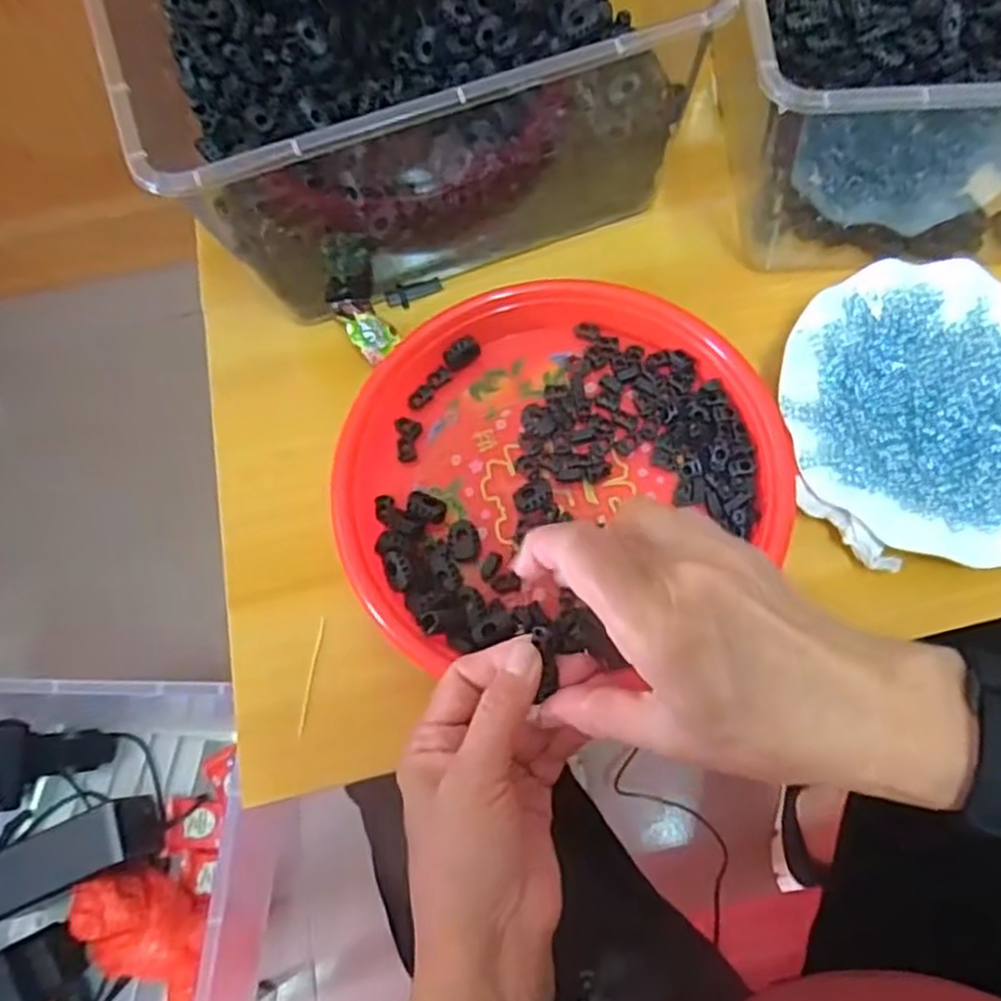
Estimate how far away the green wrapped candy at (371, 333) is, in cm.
44.8
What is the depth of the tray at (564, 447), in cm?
41.1
